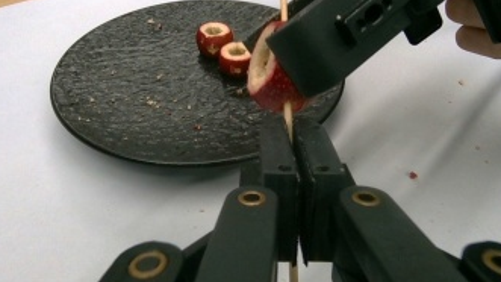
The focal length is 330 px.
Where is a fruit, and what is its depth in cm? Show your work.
Pixel: (214, 34)
Edges: (200, 49), (224, 25)
Span in pixels = √((224 - 200)² + (49 - 25)²) = 34 px
Real span ≈ 2.9 cm
Distance = focal length · real span / span in pixels = 330 · 2.9 / 34 = 28.1 cm
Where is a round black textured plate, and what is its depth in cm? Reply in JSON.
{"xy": [146, 100], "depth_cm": 22.6}
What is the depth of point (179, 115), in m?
0.217
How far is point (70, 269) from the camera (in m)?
0.154
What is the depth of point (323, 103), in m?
0.213
